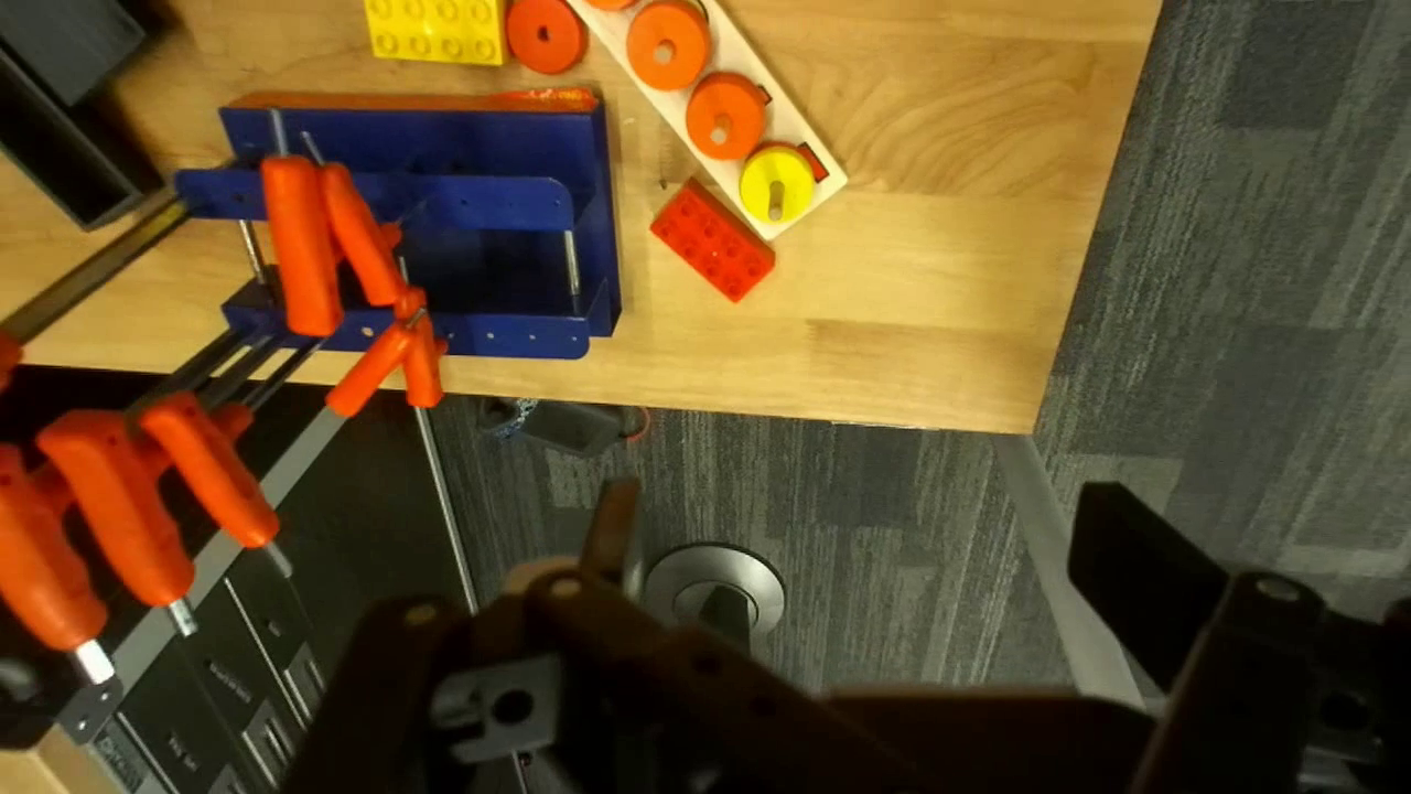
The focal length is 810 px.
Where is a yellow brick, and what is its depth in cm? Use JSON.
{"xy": [448, 31], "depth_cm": 38.5}
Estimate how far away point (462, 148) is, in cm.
40.2
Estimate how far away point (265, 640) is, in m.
1.011
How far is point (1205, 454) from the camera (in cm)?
155.0
